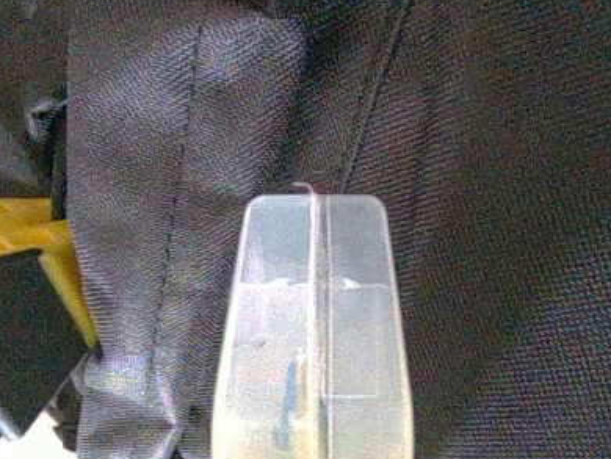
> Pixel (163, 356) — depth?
The camera is 0.174m from pixel (163, 356).
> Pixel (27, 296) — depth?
The camera is 0.168m from pixel (27, 296).
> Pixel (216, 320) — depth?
The camera is 0.164m from pixel (216, 320).
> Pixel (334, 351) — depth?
The camera is 0.065m from pixel (334, 351).
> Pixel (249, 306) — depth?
The camera is 0.069m from pixel (249, 306).
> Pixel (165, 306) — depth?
The camera is 0.168m from pixel (165, 306).
